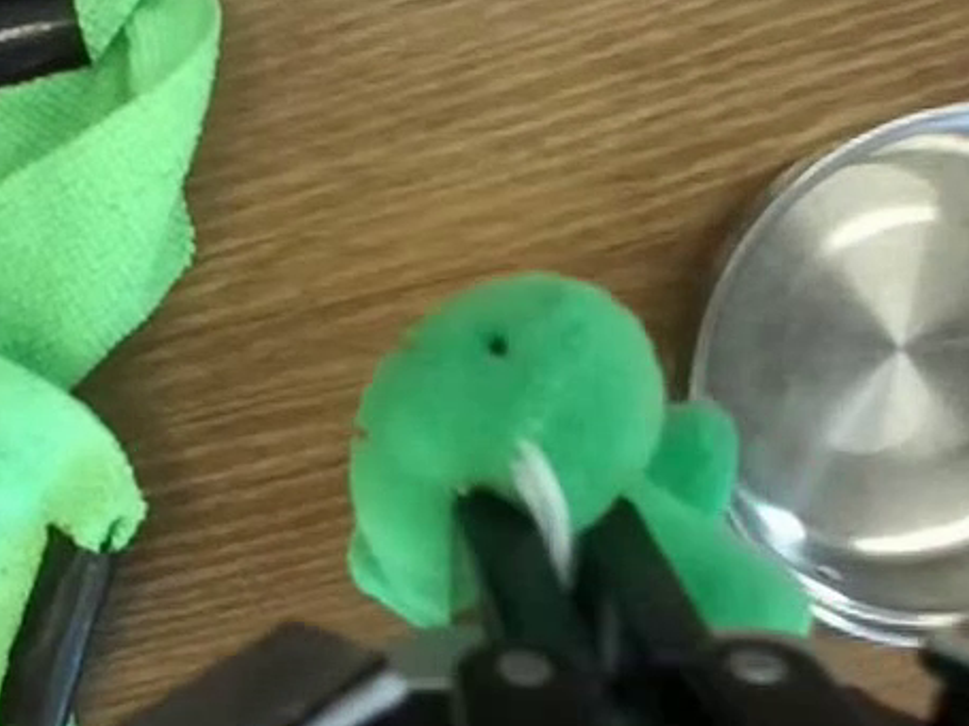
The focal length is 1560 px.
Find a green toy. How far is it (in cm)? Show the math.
Pixel: (518, 373)
Edges: (354, 449), (736, 455)
Span in the image = sqrt((736 - 354)**2 + (455 - 449)**2) = 382 px
Physical span ~ 4.4 cm
Depth = focal length * physical span / span in the image = 1560 * 4.4 / 382 = 18.0 cm
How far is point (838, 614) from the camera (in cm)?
30.2
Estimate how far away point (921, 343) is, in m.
0.301
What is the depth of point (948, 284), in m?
0.296
